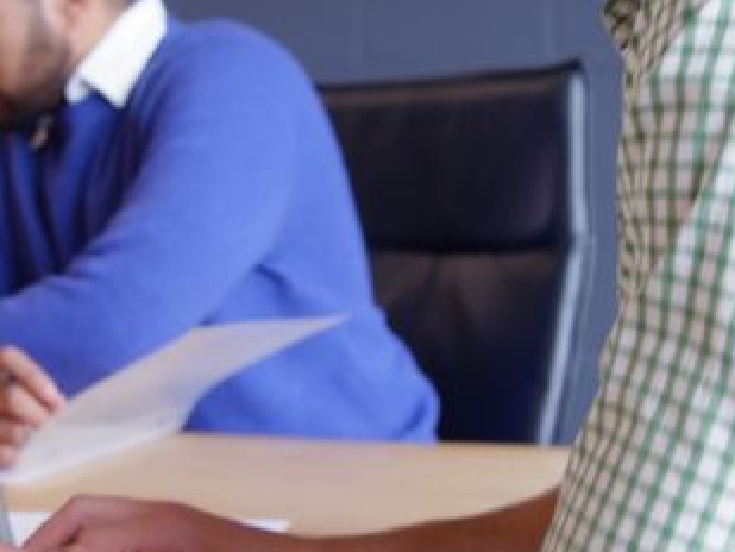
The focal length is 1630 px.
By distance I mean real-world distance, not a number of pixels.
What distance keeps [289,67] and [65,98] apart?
266 mm

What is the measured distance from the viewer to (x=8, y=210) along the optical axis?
1956 millimetres

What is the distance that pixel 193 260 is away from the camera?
162cm

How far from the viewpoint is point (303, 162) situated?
179cm

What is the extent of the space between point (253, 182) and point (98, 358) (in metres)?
0.25

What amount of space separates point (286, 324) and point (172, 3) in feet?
6.43

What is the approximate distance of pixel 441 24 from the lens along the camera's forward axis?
2944 mm

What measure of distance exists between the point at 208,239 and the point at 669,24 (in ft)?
3.58

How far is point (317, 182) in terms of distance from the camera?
70.6 inches

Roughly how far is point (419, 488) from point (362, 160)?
27.2 inches

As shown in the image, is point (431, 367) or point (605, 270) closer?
point (431, 367)

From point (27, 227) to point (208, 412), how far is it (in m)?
0.37

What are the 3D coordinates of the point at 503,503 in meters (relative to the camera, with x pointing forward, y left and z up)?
(1.19, -0.10, -0.16)

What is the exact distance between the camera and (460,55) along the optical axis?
2936 mm

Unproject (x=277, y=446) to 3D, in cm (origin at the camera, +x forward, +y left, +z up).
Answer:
(143, 8, -15)

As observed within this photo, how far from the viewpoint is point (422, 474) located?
1281 millimetres

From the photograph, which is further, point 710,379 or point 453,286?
point 453,286

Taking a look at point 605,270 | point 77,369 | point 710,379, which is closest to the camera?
point 710,379

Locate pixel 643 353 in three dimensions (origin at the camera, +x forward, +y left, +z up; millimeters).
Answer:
(556, -93, -26)

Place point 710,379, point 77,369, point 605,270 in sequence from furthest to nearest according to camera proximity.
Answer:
1. point 605,270
2. point 77,369
3. point 710,379

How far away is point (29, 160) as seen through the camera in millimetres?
1932

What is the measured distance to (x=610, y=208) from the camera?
275cm

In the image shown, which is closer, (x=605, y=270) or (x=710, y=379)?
(x=710, y=379)
